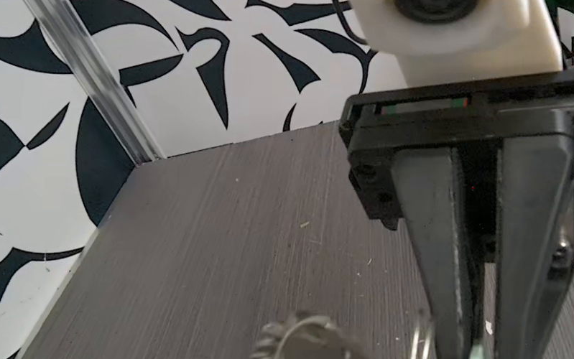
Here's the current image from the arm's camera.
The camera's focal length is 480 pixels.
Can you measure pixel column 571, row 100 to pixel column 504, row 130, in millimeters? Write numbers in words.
Twenty-six millimetres

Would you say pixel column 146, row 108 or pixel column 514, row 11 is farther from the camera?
Pixel column 146, row 108

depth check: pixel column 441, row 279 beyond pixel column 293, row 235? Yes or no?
No

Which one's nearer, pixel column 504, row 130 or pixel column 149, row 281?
Pixel column 504, row 130

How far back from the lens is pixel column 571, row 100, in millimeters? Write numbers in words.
One hundred thirty-four millimetres

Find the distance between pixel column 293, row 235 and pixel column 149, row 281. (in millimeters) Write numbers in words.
One hundred seventy-six millimetres

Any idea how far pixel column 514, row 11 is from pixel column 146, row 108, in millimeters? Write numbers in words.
Eight hundred twenty millimetres

